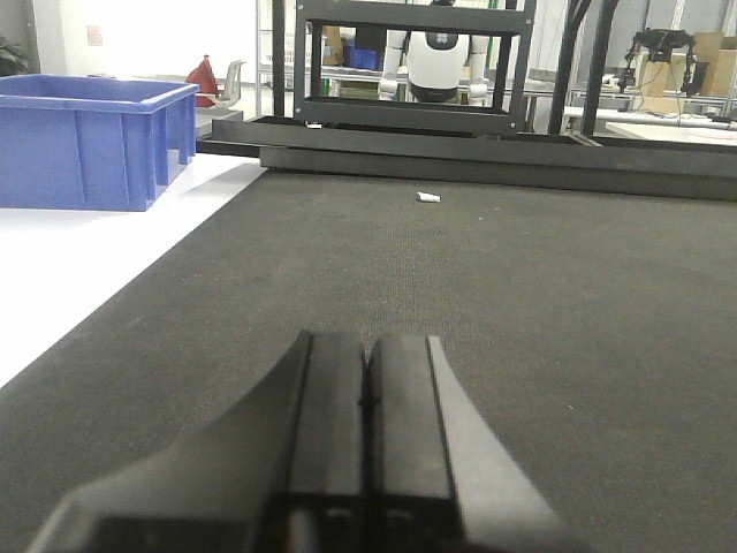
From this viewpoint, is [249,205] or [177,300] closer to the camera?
[177,300]

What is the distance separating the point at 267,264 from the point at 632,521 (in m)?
0.403

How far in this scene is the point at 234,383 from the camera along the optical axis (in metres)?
0.378

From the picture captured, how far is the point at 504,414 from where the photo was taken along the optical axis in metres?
0.359

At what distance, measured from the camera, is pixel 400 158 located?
0.993 metres

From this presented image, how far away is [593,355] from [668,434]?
0.096 meters

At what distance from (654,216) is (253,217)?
592 mm

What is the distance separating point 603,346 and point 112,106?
0.663 meters

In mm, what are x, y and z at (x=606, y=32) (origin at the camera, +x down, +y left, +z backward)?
(-571, -658, -1504)

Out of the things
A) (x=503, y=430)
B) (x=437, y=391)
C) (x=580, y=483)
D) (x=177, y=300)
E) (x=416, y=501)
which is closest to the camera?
(x=416, y=501)

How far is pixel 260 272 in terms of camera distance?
1.868ft

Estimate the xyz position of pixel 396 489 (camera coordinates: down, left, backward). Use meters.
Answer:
(0.031, -0.005, -0.073)

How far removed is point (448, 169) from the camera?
991 mm

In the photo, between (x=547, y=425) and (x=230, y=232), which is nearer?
(x=547, y=425)

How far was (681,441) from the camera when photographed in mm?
344

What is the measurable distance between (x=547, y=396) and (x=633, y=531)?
0.368 ft

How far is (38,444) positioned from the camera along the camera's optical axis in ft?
1.019

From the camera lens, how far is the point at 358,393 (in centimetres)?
9.4

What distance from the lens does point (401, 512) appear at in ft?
0.237

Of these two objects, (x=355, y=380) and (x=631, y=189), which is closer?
(x=355, y=380)

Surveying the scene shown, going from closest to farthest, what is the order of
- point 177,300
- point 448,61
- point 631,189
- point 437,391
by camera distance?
point 437,391, point 177,300, point 631,189, point 448,61

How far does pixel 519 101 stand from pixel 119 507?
1.667 metres

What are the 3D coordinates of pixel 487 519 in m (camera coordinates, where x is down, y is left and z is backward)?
(0.031, -0.016, -0.067)
